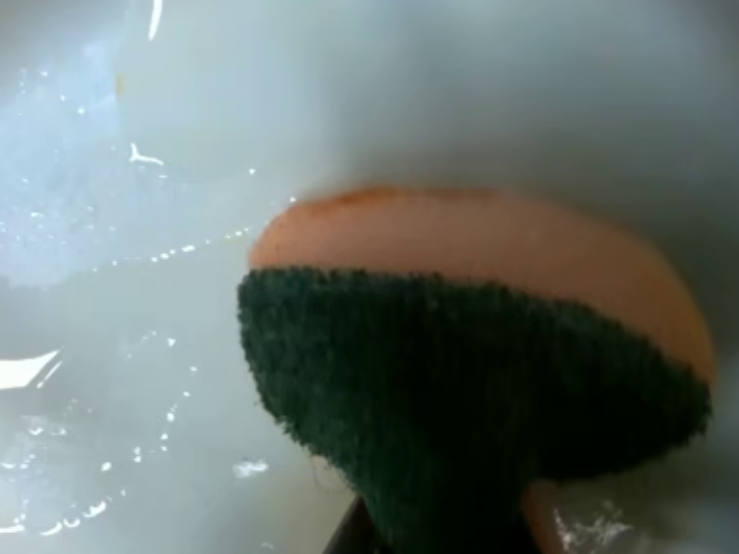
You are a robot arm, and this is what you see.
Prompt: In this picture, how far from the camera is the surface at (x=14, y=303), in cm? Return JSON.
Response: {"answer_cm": 9.1}

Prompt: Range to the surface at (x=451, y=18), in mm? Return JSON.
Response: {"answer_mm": 78}

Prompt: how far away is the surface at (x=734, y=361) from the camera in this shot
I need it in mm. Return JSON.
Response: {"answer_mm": 98}

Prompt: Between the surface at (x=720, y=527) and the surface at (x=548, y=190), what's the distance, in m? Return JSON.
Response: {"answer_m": 0.071}

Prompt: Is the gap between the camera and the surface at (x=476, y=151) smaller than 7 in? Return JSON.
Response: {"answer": true}

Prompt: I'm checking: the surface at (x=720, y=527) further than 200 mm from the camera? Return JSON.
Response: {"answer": false}

